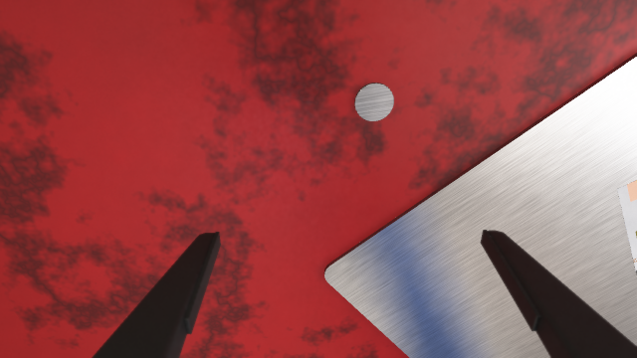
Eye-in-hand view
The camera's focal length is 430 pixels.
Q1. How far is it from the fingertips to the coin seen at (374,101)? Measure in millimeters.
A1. 121 millimeters

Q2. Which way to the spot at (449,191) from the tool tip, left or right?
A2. right

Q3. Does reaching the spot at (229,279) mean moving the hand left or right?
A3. left

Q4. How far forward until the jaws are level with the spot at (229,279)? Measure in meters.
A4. 0.116 meters

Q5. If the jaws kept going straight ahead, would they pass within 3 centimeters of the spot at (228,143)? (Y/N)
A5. N

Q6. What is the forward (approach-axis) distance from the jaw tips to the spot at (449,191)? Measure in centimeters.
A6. 12.1 centimeters

